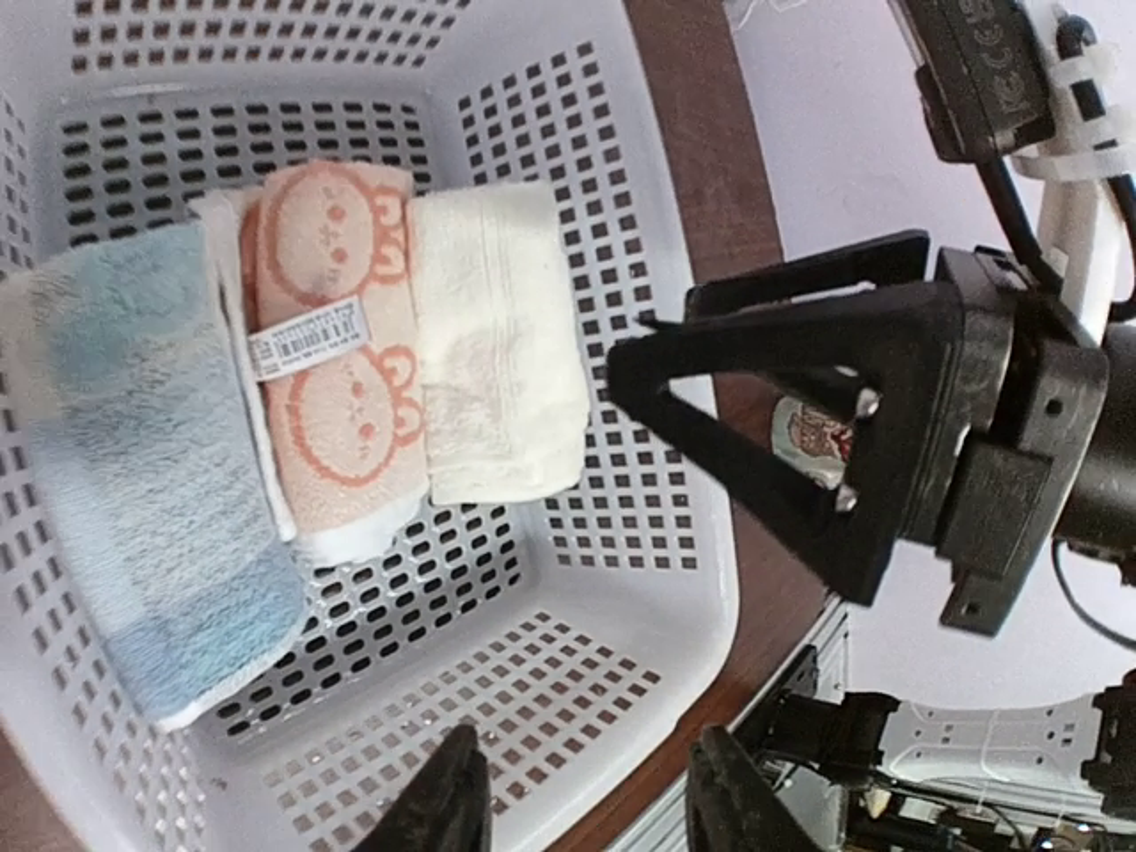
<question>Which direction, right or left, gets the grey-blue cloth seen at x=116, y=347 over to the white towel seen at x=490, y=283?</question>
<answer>right</answer>
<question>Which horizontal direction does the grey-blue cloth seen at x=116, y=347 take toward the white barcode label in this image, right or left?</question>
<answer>right</answer>
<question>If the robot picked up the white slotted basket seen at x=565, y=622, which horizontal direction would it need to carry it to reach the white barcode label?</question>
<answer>left</answer>
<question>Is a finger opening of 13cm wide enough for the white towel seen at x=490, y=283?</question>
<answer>yes</answer>
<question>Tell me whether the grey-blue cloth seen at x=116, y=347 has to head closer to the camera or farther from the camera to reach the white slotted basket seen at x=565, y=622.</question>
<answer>farther</answer>
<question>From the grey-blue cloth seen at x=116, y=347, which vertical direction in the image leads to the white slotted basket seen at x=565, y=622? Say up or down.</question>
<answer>down</answer>
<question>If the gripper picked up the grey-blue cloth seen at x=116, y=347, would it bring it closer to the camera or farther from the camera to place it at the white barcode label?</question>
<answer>farther</answer>
